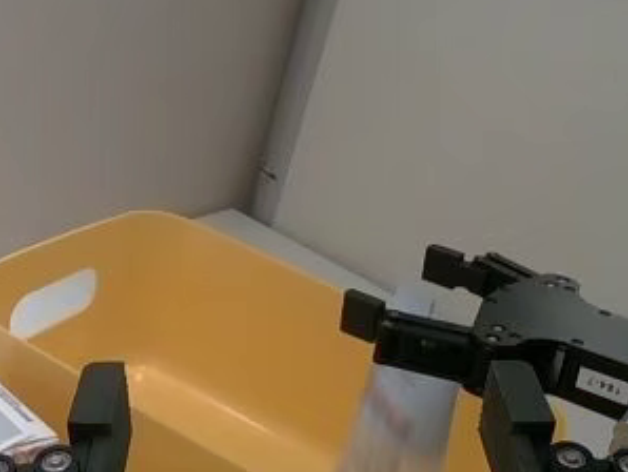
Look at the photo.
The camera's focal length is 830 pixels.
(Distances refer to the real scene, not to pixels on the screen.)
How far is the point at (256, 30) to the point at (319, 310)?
Looks like 36.3 centimeters.
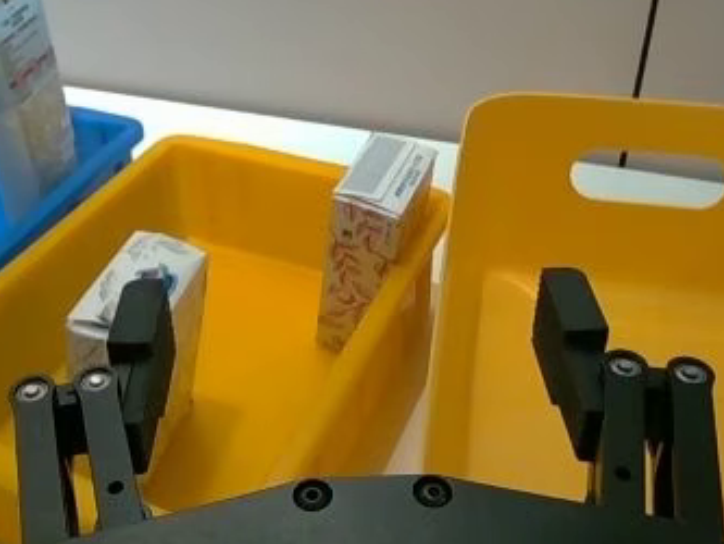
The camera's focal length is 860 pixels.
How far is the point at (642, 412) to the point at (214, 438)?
Looks like 27.3 centimeters.
